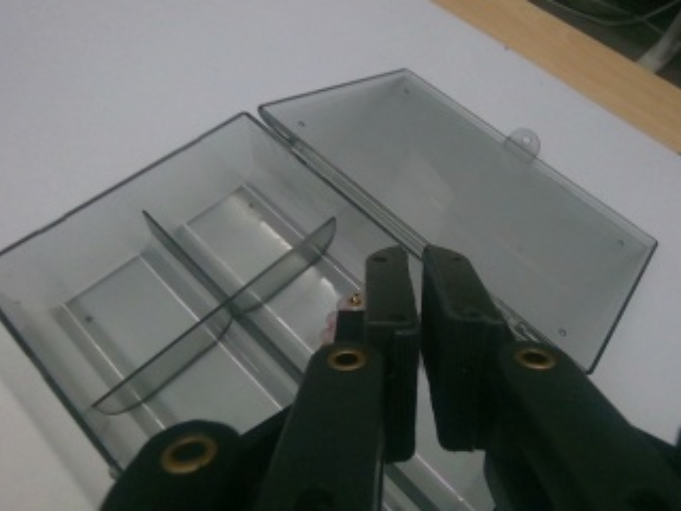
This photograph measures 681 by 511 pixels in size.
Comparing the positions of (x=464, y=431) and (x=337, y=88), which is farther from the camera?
(x=337, y=88)

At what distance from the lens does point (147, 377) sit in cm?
17.9

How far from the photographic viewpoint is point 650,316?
22.3cm

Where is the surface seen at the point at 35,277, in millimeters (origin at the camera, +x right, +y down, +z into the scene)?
(-120, 9, 187)

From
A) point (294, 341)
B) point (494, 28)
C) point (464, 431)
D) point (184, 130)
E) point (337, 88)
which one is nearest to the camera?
point (464, 431)

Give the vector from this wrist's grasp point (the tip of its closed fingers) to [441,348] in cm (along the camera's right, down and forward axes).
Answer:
(0.2, 0.9, -3.7)

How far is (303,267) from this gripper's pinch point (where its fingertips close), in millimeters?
111

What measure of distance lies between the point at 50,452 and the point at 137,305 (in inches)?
2.51

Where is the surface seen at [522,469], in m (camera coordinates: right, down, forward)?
(0.025, 0.029, 0.062)

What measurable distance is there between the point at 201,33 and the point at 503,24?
23.6cm

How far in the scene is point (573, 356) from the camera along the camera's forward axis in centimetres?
20.9

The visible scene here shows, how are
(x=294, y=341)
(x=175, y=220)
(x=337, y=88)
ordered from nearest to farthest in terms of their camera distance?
(x=294, y=341)
(x=175, y=220)
(x=337, y=88)

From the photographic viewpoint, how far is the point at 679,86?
4.584 feet

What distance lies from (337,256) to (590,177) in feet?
0.53

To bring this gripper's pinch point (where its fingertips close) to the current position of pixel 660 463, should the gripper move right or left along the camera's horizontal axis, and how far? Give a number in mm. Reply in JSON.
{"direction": "right", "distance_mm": 21}

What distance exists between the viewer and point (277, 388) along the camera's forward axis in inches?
7.64

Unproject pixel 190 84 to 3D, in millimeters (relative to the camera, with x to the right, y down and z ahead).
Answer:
(-92, -105, 288)

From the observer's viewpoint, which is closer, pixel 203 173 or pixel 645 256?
pixel 203 173

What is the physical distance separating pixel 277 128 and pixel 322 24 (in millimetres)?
154

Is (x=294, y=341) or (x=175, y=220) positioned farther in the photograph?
(x=175, y=220)

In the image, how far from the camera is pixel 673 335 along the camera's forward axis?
21.9 centimetres

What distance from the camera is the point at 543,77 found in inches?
12.19

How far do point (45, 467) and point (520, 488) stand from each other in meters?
0.18

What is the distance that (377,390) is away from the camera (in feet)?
0.21

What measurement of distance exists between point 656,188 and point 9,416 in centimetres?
34.2

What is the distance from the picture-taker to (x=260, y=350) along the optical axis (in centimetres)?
20.1

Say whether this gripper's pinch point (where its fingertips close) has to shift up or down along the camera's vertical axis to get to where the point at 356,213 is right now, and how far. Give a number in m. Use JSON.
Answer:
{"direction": "up", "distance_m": 0.024}
